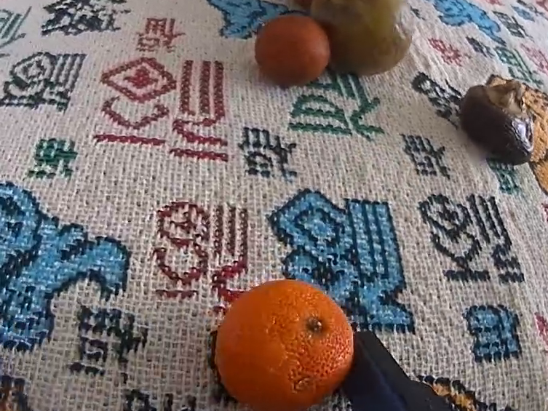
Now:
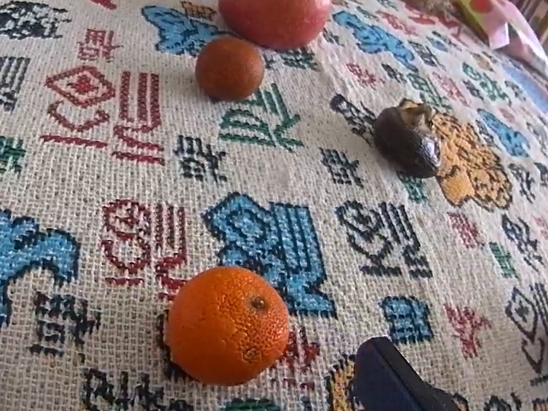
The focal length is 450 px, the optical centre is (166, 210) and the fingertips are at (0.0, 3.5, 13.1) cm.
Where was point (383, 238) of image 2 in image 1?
[470, 236]
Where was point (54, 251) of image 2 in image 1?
[103, 261]
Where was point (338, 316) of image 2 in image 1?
[416, 330]
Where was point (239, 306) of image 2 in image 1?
[291, 329]
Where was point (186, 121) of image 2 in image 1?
[253, 111]
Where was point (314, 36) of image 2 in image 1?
[390, 11]
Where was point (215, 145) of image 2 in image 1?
[285, 137]
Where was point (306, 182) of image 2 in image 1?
[385, 175]
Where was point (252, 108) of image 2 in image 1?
[326, 93]
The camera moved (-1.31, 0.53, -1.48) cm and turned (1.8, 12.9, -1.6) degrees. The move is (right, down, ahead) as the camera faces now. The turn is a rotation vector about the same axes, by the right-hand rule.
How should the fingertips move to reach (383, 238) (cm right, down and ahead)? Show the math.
Same point in image 1: (470, 236)
Lens distortion: too large to triangulate
Depth ≈ 17.5 cm
Right of the camera ≈ 9.2 cm
Down from the camera ≈ 1.2 cm
From the fingertips = (right, down, depth) - fingertips = (9.2, 1.2, 17.5) - (0.0, 3.5, 13.1) = (9.2, -2.3, 4.4) cm
Between the fingers? no
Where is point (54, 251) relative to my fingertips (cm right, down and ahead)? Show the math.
Same point in image 1: (103, 261)
Lens distortion: small
Corrected for the turn = (103, 261) rotated by (-1.8, -12.9, 1.6) degrees = (-8, 276)
Shift in x = -8 - 54 = -62 px
Pixels from centre = -8 - 166 = -174 px
Depth = (focal length × move right - pixels from centre × move ahead) / shift = (450 × (-1.31) - (-174) × (-1.48)) / (-62) = (-589.5 - 257.52) / (-62) = -847.02 / (-62) = 13.7 cm
Right of the camera = (x - centre x) × depth / focal length = (54 - 166) × 13.7 / 450 = -3.4 cm
Down from the camera = (y - centre y) × depth / focal length = (251 - 210) × 13.7 / 450 = 1.2 cm
From the fingertips = (right, down, depth) - fingertips = (-3.4, 1.2, 13.7) - (0.0, 3.5, 13.1) = (-3.4, -2.3, 0.6) cm
Between the fingers? no
